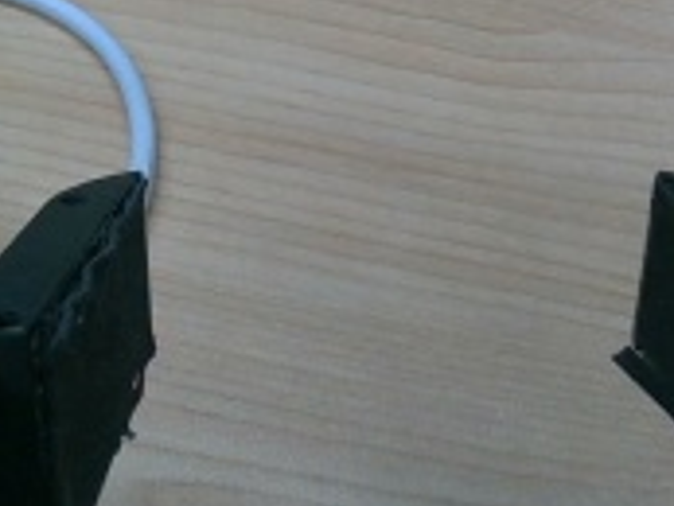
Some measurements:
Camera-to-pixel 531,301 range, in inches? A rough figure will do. 7 inches.
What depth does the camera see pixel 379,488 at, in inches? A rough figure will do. 6 inches.
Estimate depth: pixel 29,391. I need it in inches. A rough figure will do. 3 inches.
